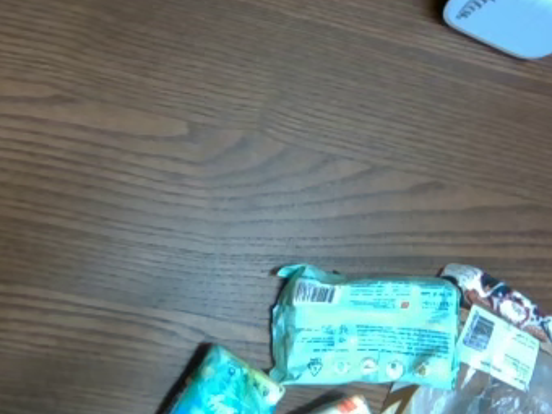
**Depth reading at the pale green wipes packet at (364, 330) (inches)? Round it.**
13 inches

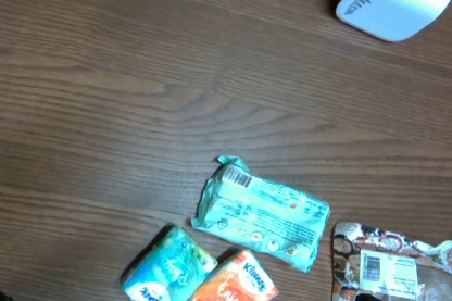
**Depth reading at the pale green wipes packet (inches)? Round it.**
13 inches

